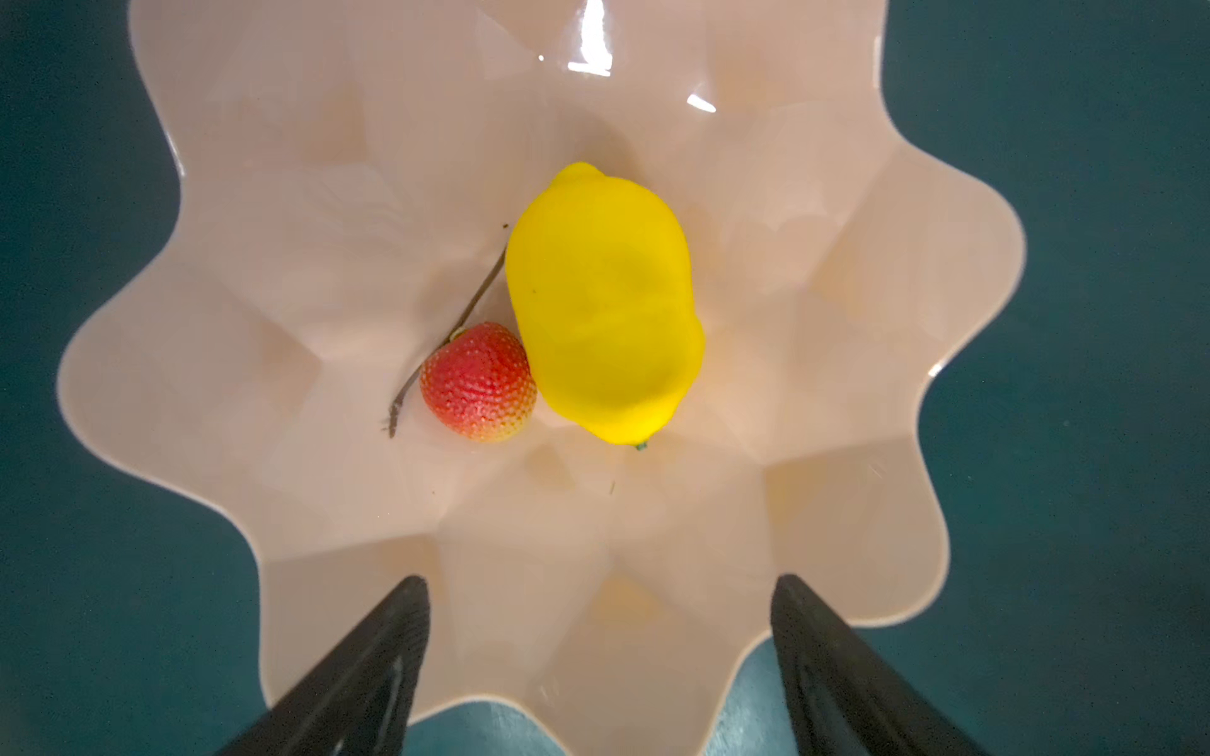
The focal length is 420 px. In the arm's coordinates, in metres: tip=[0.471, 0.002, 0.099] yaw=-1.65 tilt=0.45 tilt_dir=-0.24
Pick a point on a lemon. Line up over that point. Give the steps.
Lemon: at (599, 274)
Spot straight below the gripper: (582, 503)
Offset right in the image: about 0.003 m
Offset up in the image: about 0.076 m
Image right, in the arm's axes = (cos(yaw), sin(yaw)) = (cos(-1.65), sin(-1.65)) = (-0.079, -0.997)
Image up, in the arm's axes = (-sin(yaw), cos(yaw)) = (0.997, -0.079)
Move = offset right * image right + offset up * image up = 0.003 * (-0.079, -0.997) + 0.076 * (0.997, -0.079) = (0.076, -0.009) m
New position = tip + move = (0.471, 0.002) + (0.076, -0.009) = (0.547, -0.007) m
Length of the move = sqrt(0.076^2 + (-0.009)^2) = 0.077 m
Lined up to begin with (within 0.02 m)? 0.077 >= 0.02, so no
